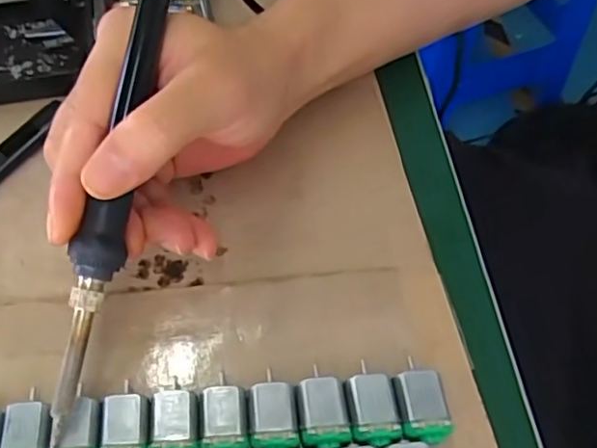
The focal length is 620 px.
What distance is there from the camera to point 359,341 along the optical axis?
0.280m

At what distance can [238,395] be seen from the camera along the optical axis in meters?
0.247

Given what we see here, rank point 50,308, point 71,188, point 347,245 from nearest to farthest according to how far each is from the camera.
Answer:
point 71,188 → point 50,308 → point 347,245

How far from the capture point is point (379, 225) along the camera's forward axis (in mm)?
311

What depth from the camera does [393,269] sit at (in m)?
0.297

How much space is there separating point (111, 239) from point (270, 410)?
0.091 meters

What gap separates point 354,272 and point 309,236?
0.028 m

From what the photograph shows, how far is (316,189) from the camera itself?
32.1cm

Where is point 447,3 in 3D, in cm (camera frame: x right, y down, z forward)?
(7.7, -11.8, 34.6)

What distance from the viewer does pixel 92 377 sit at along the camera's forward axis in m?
0.257

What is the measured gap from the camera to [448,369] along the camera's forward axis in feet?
0.902

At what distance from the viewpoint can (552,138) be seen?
3.644 feet

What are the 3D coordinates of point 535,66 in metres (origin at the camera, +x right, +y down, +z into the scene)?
(0.410, -0.278, 1.170)

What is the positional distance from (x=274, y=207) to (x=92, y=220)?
10.7 cm

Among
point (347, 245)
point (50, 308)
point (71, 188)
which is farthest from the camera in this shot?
point (347, 245)

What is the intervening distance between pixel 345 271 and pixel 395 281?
0.075 ft

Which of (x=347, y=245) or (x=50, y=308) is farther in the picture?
(x=347, y=245)

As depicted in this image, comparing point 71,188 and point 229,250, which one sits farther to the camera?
point 229,250

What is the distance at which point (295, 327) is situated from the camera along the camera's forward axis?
0.280 meters

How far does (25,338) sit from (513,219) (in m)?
0.944

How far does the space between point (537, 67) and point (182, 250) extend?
106.8 centimetres

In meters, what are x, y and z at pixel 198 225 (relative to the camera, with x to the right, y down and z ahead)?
(-0.045, 0.001, 0.268)

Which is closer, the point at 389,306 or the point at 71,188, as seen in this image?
the point at 71,188
